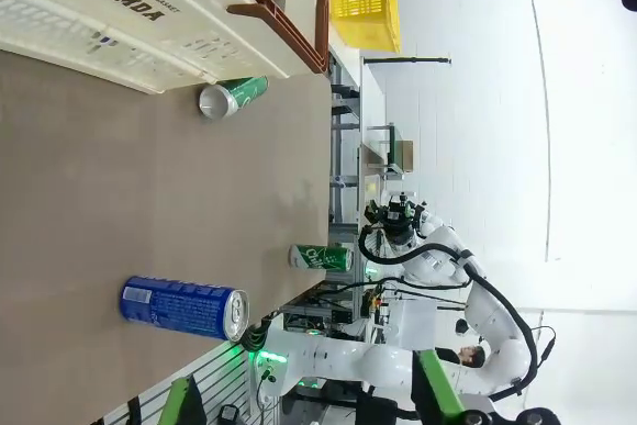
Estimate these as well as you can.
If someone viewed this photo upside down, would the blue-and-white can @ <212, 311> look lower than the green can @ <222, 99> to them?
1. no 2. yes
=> 1.
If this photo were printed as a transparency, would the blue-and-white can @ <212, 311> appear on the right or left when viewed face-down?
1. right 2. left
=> 1.
